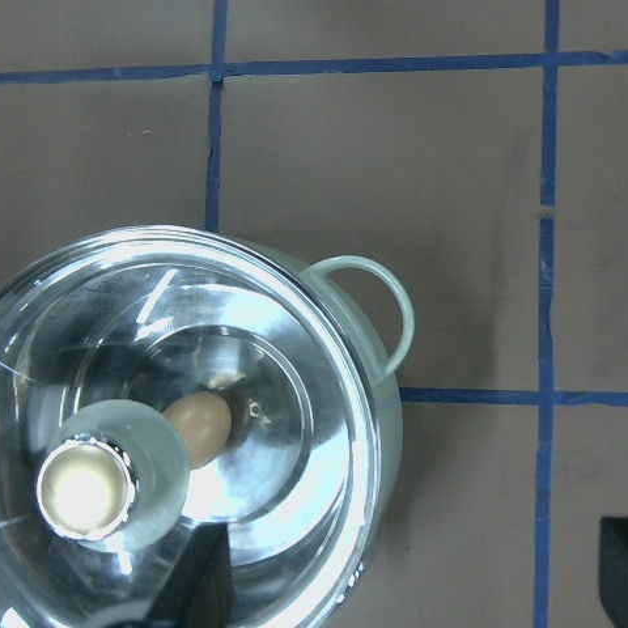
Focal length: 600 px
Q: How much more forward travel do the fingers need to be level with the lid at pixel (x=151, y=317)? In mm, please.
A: roughly 232 mm
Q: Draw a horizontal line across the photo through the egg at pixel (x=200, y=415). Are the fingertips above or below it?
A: below
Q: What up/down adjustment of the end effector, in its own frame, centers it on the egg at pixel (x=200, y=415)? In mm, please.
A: down: 24 mm
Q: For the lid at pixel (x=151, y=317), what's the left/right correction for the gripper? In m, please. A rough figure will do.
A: left: 0.15 m
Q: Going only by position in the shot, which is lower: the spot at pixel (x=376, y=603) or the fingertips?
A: the spot at pixel (x=376, y=603)
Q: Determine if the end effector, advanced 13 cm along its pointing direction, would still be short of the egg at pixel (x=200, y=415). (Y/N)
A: Y
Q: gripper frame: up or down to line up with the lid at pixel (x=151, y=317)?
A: up
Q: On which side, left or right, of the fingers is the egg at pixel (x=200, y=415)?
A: left
